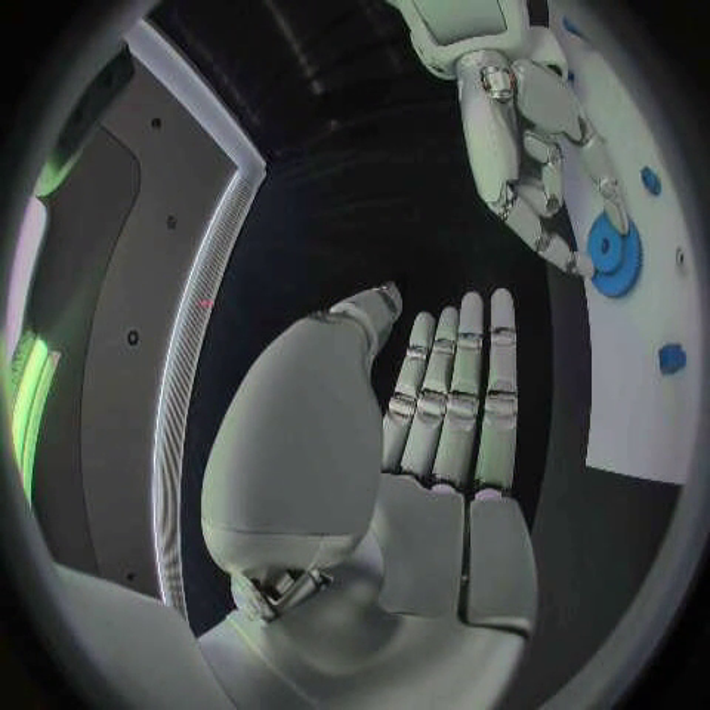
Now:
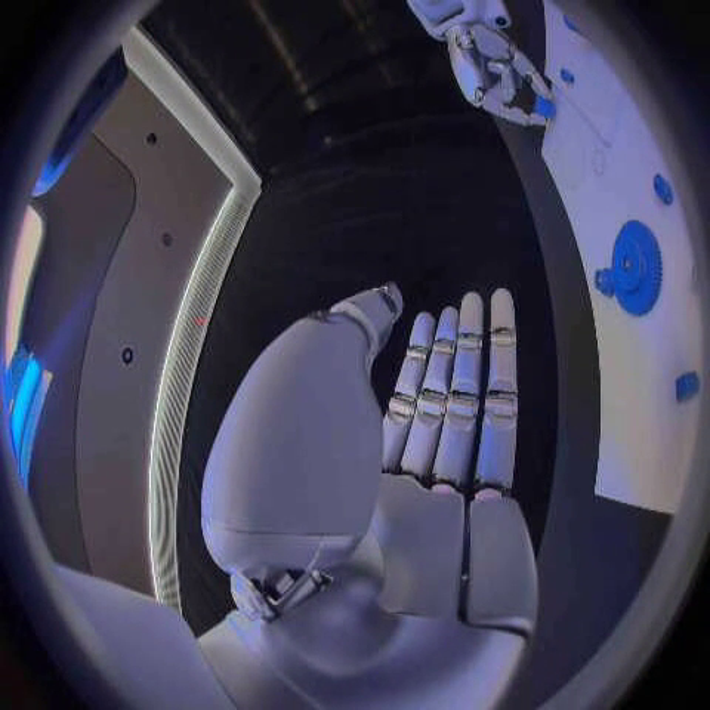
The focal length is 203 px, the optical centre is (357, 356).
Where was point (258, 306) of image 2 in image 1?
[262, 289]
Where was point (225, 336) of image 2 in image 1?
[229, 319]
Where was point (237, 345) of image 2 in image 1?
[241, 327]
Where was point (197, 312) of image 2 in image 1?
[201, 296]
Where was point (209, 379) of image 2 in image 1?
[213, 361]
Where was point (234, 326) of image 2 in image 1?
[238, 308]
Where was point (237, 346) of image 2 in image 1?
[241, 329]
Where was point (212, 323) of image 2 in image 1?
[216, 306]
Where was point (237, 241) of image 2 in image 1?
[241, 225]
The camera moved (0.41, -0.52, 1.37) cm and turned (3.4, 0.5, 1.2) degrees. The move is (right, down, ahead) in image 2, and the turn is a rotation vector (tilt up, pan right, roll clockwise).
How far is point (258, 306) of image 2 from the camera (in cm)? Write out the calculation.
In image 1: (262, 289)
Lens distortion: too large to triangulate
Depth by eye ≈ 89.5 cm
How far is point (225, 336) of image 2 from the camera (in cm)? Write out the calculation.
In image 1: (229, 319)
Lens distortion: too large to triangulate
Depth by eye ≈ 96.9 cm
